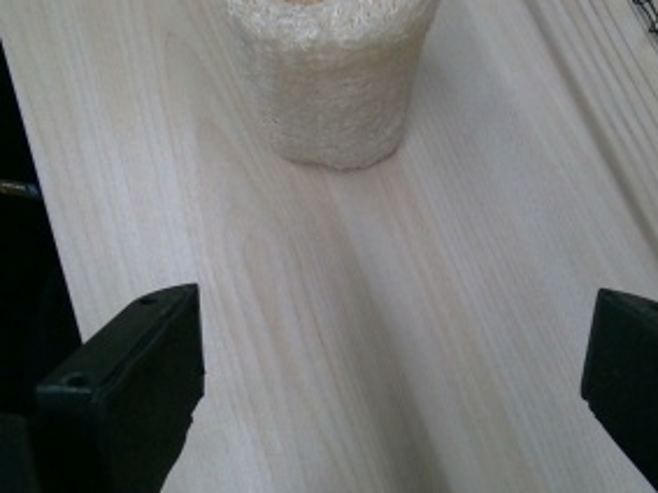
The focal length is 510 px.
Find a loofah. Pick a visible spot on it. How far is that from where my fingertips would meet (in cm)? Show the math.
Where the fingertips would meet: at (383, 303), depth ≈ 11.2 cm
Loofah: at (331, 47), depth ≈ 12.3 cm
Ahead = object depth - fingertip depth = 12.3 - 11.2 = 1.1 cm
Right of the fingertips ≈ -1.2 cm
Down from the fingertips ≈ -6.2 cm
Distance = √(ahead² + right² + down²) = √(1.1² + (-1.2)² + (-6.2)²) = 6.4 cm
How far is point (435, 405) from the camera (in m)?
0.177
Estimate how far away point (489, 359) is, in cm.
17.9
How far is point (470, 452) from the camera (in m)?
0.173
